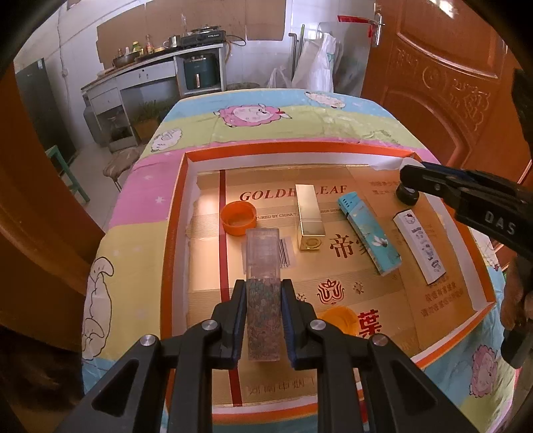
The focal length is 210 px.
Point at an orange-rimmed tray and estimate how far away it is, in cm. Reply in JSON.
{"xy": [173, 233], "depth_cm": 14.6}
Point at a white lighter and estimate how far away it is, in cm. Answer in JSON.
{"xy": [419, 245], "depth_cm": 15.2}
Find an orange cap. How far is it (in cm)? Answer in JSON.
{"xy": [238, 218], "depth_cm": 17.7}
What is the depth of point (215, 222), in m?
0.179
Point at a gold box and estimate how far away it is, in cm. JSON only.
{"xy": [310, 221], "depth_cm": 15.4}
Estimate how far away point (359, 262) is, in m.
0.156
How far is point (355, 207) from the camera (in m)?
0.172
